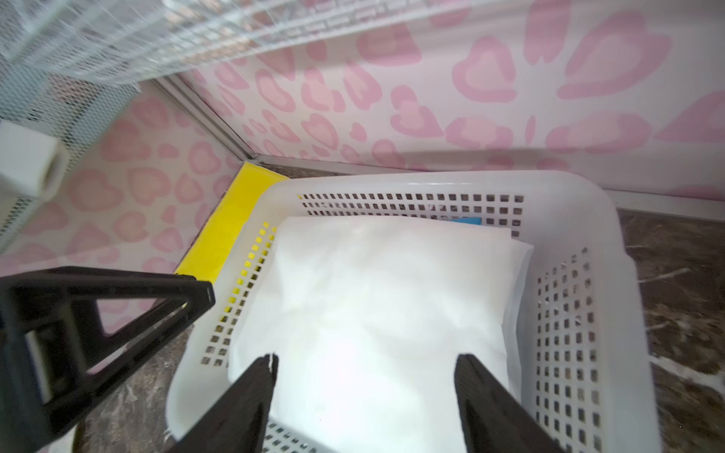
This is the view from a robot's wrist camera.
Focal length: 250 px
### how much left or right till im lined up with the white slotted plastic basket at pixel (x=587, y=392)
5.2 inches right

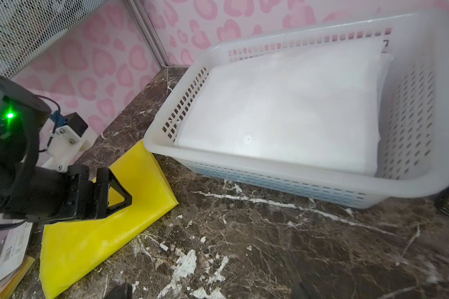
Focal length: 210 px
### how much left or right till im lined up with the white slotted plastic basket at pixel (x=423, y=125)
8.3 inches right

